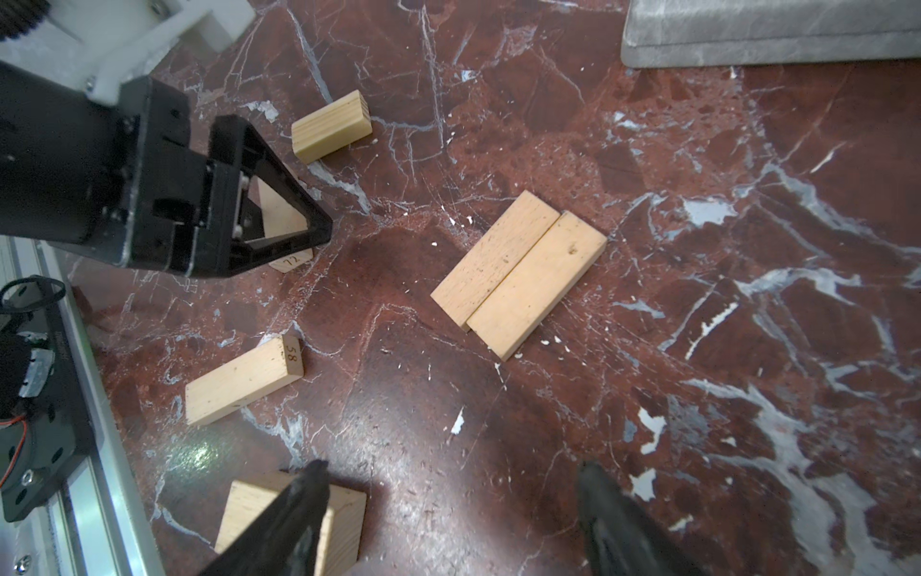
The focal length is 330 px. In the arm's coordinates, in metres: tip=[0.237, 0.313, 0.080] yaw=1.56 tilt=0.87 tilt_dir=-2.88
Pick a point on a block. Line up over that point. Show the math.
Block: pixel (344, 523)
Spot straight below the gripper: (489, 454)
Gap right in the image ≈ -0.066 m
Gap up in the image ≈ -0.027 m
Image right, in the arm's axes = (cos(yaw), sin(yaw)) = (cos(1.56), sin(1.56)) = (0.011, 1.000)
Image up, in the arm's axes = (-sin(yaw), cos(yaw)) = (-1.000, 0.011)
Move = gap right × image right + gap up × image up = -0.066 × (0.011, 1.000) + (-0.027) × (-1.000, 0.011) = (0.026, -0.066) m
New position = tip + move = (0.237, 0.313) + (0.026, -0.066) = (0.263, 0.247) m
Length of the move = √(0.026² + (-0.066)²) = 0.071 m
Already lined up (within 0.02 m)? 0.071 ≥ 0.02, so no
